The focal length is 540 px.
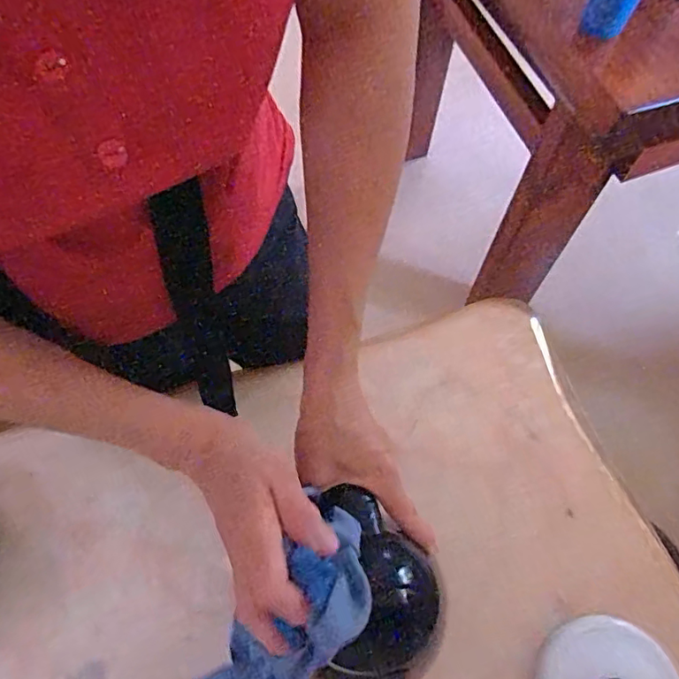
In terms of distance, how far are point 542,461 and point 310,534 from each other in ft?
1.250

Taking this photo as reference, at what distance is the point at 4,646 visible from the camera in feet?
1.665

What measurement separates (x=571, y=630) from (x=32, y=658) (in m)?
0.526

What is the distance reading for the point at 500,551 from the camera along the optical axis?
0.559 m

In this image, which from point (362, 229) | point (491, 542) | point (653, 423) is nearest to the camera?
point (362, 229)

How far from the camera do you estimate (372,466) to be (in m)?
0.362

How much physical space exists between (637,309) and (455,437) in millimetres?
1603

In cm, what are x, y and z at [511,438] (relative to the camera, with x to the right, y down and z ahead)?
(20.1, 11.6, 62.1)

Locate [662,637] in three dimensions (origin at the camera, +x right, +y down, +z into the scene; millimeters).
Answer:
(314, 289, 497)

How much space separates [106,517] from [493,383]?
18.39 inches

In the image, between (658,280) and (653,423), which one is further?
(658,280)

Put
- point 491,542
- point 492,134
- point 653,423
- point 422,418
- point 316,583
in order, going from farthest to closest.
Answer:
1. point 653,423
2. point 492,134
3. point 422,418
4. point 491,542
5. point 316,583

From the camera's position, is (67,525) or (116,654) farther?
(67,525)

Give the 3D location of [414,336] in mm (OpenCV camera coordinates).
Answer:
(94, -1, 678)

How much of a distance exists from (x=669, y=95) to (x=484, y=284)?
0.487 m

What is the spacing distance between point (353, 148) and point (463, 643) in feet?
1.513

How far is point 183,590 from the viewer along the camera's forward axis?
1.762ft

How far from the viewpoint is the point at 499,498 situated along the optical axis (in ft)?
1.935

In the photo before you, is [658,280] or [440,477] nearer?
[440,477]

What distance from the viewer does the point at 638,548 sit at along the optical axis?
541 mm

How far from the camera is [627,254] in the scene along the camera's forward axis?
6.711 feet

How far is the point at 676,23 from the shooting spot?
2.585 feet

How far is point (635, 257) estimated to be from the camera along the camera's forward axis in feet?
6.670
